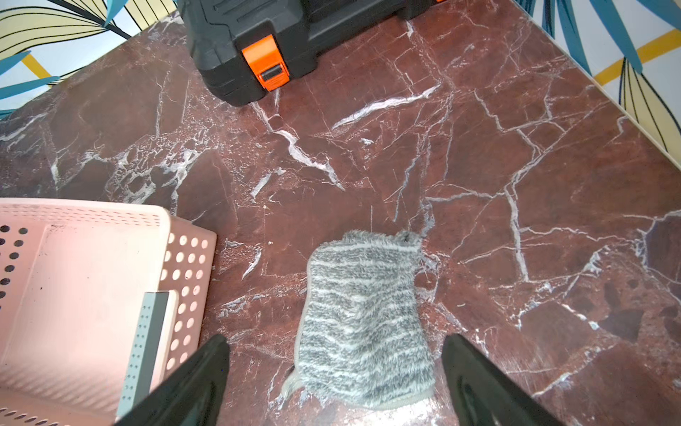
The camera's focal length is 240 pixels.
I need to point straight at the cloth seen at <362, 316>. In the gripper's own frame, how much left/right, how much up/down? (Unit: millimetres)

21 millimetres to the right, 66 millimetres down.

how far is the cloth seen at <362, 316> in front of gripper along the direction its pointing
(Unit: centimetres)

7.0 centimetres.

